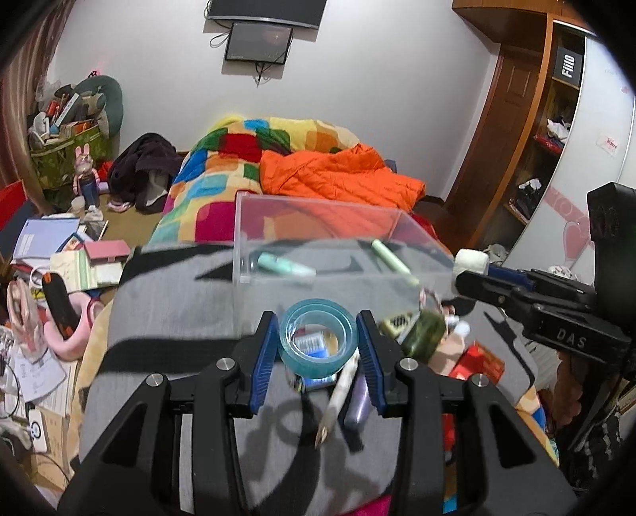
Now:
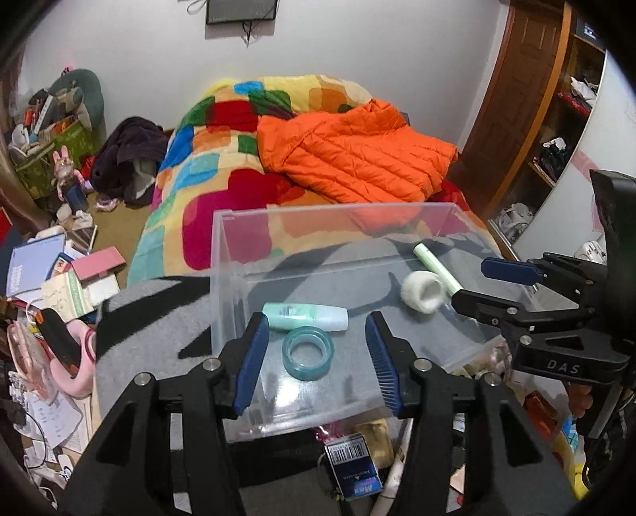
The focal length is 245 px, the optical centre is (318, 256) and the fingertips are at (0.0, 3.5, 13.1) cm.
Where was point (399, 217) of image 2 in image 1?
[364, 230]
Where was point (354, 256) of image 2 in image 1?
[326, 244]
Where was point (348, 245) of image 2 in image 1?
[322, 239]
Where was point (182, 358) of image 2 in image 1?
[198, 279]
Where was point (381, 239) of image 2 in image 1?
[347, 239]
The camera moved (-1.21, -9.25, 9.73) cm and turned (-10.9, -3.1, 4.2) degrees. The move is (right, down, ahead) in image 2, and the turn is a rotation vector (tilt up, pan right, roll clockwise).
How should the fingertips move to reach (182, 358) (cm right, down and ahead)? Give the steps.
In image 1: (198, 279)
Lens distortion: too large to triangulate
Depth by eye ≈ 16.1 cm
Right of the camera ≈ -10.8 cm
Down from the camera ≈ 8.1 cm
Offset = (right, down, depth) - fingertips = (-10.8, 8.1, 16.1) - (0.0, 3.5, 13.1) = (-10.8, 4.6, 3.0) cm
Is that point where the fingertips would close? no
